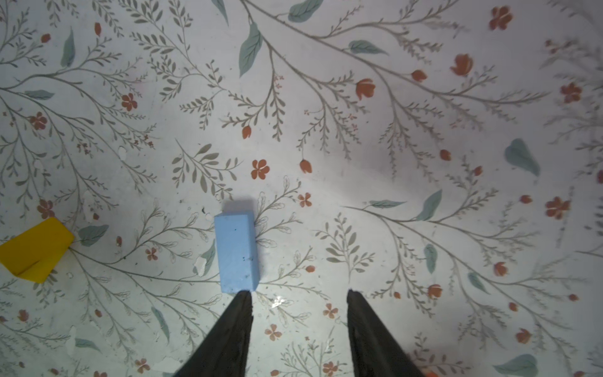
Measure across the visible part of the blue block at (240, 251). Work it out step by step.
Real size: about 3.2 cm
Endpoints: (217, 254), (256, 250)
Apparent size = sqrt((256 - 217)^2 + (254 - 250)^2) = 39 px
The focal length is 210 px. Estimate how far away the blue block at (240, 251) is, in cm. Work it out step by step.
Distance from the camera = focal length * real size / apparent size = 210 * 3.2 / 39 = 17.2 cm
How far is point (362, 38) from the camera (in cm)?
16.6
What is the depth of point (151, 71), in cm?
18.1
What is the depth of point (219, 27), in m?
0.174
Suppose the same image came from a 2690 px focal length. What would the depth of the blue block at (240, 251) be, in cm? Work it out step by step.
Distance from the camera = focal length * real size / apparent size = 2690 * 3.2 / 39 = 220.7 cm
